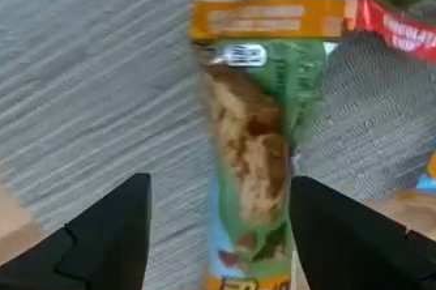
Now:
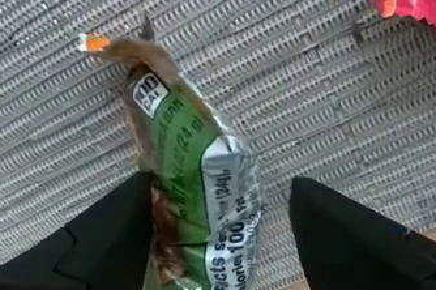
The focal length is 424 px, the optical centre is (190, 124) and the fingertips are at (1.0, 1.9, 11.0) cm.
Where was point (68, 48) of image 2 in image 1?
[127, 56]
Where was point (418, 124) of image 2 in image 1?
[378, 110]
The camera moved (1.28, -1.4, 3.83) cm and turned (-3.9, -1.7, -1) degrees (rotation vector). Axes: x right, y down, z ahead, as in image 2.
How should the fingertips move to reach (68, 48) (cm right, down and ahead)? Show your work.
Same point in image 1: (127, 56)
Lens distortion: small
With the camera's turn undone = (127, 56) rotated by (3.9, 1.7, 1) degrees = (141, 25)
Parallax in x = 141 - 68 = 73 px
Pixels from centre = 141 - 190 = -49 px
Depth = (focal length * move right - pixels from centre * move ahead) / parallax = (424 * 1.28 - (-49) * 3.83) / 73 = (542.72 - (-187.67)) / 73 = 730.39 / 73 = 10.0 cm
Right of the camera = (x - centre x) * depth / focal length = (68 - 190) * 10.0 / 424 = -2.9 cm
Down from the camera = (y - centre y) * depth / focal length = (48 - 124) * 10.0 / 424 = -1.8 cm
From the fingertips = (right, down, depth) - fingertips = (-2.9, -1.8, 10.0) - (1.0, 1.9, 11.0) = (-3.9, -3.7, -1.0) cm
Between the fingers? no
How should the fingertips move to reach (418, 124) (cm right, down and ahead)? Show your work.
Same point in image 1: (378, 110)
Lens distortion: small
With the camera's turn undone = (378, 110) rotated by (3.9, 1.7, 1) degrees = (395, 84)
Parallax in y = 84 - 124 = -40 px
Pixels from centre = 84 - 124 = -40 px
Depth = (focal length * move down - pixels from centre * move ahead) / parallax = (424 * (-1.4) - (-40) * 3.83) / (-40) = (-593.6 - (-153.2)) / (-40) = -440.4 / (-40) = 11.0 cm
Right of the camera = (x - centre x) * depth / focal length = (418 - 190) * 11.0 / 424 = 5.9 cm
Down from the camera = (y - centre y) * depth / focal length = (124 - 124) * 11.0 / 424 = 0.0 cm
From the fingertips = (right, down, depth) - fingertips = (5.9, 0.0, 11.0) - (1.0, 1.9, 11.0) = (4.9, -1.9, 0.0) cm
Between the fingers? maybe
